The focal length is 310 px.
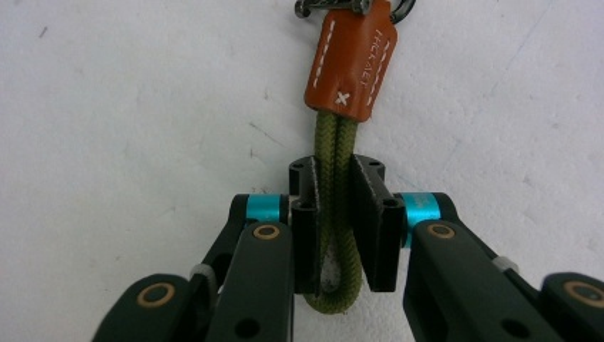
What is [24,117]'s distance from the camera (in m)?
0.114

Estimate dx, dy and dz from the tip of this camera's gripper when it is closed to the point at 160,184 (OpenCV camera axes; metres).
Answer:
(-0.061, -0.003, 0.000)

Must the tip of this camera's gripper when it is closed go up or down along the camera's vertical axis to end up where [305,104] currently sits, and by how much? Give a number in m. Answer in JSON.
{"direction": "up", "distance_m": 0.032}

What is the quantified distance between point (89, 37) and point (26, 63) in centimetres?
2.6

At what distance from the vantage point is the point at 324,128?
9.1cm

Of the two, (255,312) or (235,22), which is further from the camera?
(235,22)

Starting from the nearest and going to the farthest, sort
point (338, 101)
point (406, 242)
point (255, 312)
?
point (255, 312), point (406, 242), point (338, 101)

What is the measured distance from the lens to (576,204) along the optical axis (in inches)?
4.15

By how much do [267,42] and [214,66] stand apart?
21 mm

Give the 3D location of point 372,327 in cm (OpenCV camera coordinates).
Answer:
(2.6, 5.6, 11.1)

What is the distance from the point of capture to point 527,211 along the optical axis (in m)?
0.106

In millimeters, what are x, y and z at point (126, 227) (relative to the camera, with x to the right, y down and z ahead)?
(-65, 21, 114)

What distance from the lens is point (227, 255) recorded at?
7.2cm

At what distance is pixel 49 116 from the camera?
11.4 centimetres

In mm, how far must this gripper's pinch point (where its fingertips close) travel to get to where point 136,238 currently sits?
72

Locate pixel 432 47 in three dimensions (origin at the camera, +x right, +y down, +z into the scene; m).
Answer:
(0.045, -0.042, 0.105)

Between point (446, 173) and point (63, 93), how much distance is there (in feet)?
0.464

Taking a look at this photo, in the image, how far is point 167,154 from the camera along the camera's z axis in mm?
112

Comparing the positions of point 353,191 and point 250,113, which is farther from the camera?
point 250,113

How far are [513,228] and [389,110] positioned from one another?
0.196 feet

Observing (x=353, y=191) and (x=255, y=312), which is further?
(x=353, y=191)

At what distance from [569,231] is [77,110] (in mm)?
180

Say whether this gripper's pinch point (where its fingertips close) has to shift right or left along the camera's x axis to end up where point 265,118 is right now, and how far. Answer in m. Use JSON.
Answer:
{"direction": "left", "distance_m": 0.022}

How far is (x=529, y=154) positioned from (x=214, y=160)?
4.32 inches

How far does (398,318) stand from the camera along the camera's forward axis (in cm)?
11.0

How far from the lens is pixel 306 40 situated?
10.7 cm

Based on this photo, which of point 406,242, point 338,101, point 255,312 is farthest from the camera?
point 338,101
